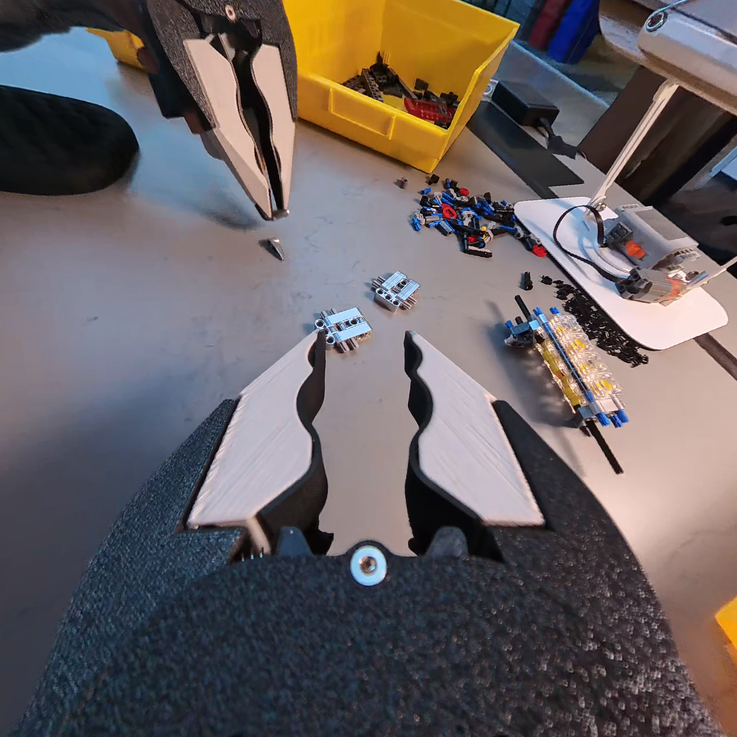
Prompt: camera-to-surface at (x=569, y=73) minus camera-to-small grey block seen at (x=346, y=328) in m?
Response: 3.281 meters

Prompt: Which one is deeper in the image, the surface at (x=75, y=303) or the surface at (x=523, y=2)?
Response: The surface at (x=523, y=2)

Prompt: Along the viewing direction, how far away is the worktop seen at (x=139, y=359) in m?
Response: 0.194 meters

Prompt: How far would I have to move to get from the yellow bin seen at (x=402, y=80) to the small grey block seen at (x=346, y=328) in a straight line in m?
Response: 0.555 meters

